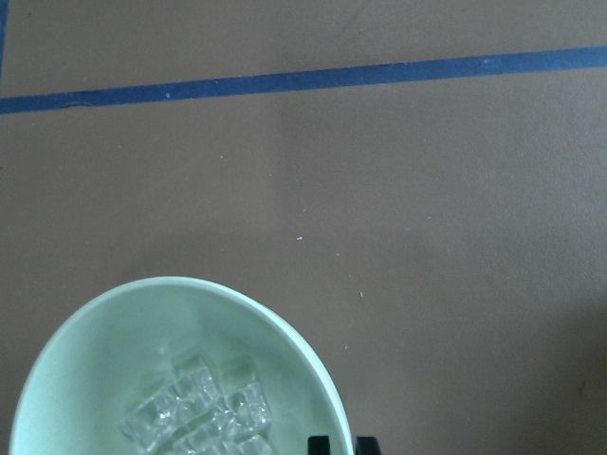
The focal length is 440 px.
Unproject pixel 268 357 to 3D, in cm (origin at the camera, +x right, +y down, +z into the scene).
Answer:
(-1.7, 6.1, 20.4)

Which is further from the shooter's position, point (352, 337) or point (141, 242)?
point (141, 242)

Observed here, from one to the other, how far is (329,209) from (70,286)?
0.474 feet

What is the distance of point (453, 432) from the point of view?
194 millimetres

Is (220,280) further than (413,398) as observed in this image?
Yes

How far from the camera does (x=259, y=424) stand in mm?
203

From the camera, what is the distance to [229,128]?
0.760ft

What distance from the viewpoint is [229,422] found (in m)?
0.204

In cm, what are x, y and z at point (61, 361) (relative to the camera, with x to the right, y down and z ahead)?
(-10.5, 5.8, 18.8)

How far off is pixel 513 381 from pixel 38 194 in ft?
0.857

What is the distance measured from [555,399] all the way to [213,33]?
0.246 m

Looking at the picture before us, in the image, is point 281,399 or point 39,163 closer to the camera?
point 281,399

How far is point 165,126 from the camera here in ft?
0.781

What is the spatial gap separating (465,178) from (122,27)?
0.679ft

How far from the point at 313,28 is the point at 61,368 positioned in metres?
0.203

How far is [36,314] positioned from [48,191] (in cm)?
6.8

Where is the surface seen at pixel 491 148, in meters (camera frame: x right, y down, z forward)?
(0.089, -0.037, 0.209)

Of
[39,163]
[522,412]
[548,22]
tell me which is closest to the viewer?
[522,412]

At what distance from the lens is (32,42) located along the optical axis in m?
0.260

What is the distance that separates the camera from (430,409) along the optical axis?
19.7 cm

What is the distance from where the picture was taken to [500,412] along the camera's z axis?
192 mm

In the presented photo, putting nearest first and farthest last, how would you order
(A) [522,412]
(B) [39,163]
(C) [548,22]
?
(A) [522,412] < (C) [548,22] < (B) [39,163]

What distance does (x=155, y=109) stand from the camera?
240 millimetres
